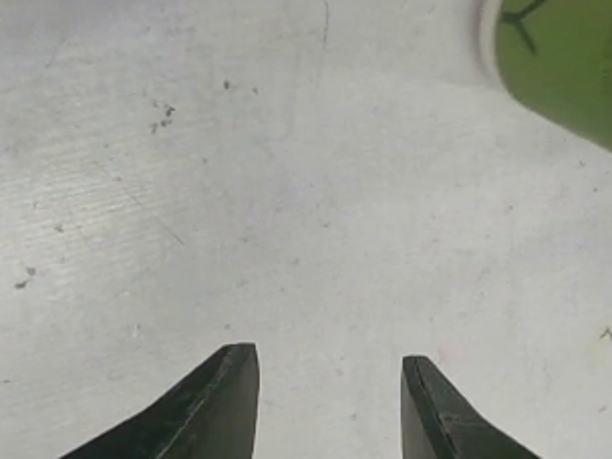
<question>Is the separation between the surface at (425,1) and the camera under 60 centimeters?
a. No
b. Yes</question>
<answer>b</answer>
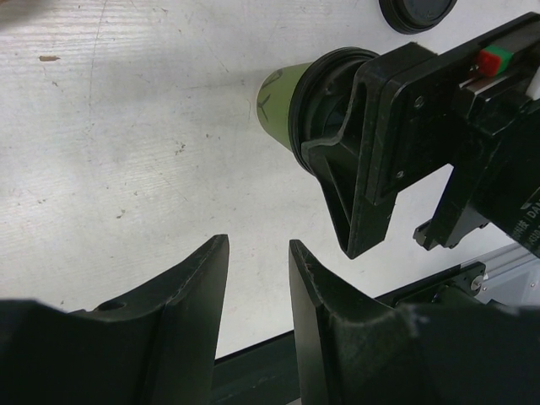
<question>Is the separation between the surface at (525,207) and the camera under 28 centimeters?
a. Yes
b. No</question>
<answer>a</answer>
